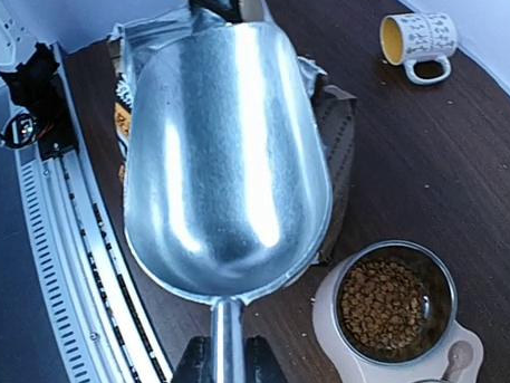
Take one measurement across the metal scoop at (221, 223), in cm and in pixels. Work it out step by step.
True span: about 6.1 cm
Endpoints: (130, 245), (331, 197)
Span in pixels = sqrt((331 - 130)^2 + (245 - 197)^2) = 207 px
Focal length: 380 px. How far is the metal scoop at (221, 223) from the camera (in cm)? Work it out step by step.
Distance = focal length * true span / span in pixels = 380 * 6.1 / 207 = 11.2 cm
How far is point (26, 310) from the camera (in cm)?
43.8
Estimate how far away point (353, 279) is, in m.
0.384
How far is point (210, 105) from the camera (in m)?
0.132
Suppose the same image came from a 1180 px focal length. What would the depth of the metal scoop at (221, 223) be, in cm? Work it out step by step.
Distance = focal length * true span / span in pixels = 1180 * 6.1 / 207 = 34.8 cm
